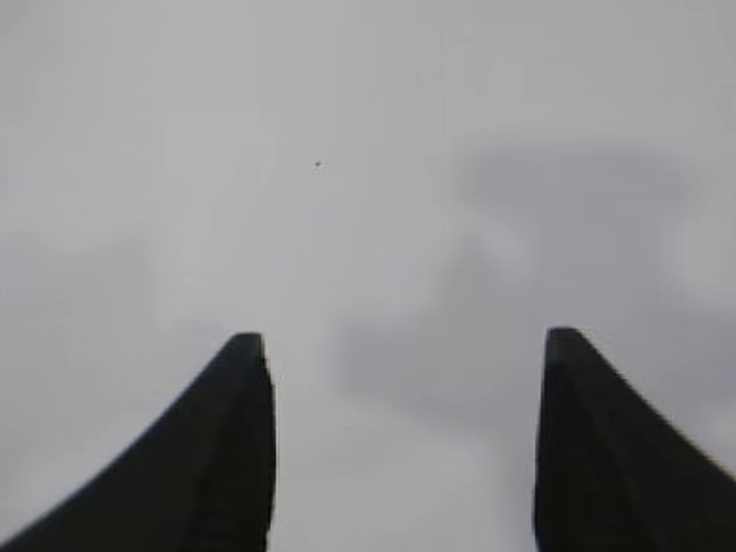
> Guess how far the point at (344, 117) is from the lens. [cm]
43 cm
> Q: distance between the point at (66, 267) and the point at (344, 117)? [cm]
14 cm
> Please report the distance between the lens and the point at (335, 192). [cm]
41 cm
